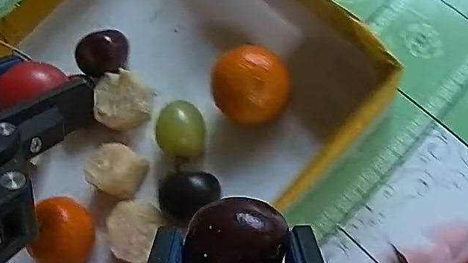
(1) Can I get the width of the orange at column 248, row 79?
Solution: 3.6 cm
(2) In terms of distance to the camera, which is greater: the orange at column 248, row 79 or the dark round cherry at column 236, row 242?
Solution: the orange
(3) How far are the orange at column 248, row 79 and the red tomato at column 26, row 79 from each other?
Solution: 9.3 cm
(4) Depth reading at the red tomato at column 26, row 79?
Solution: 16.1 cm
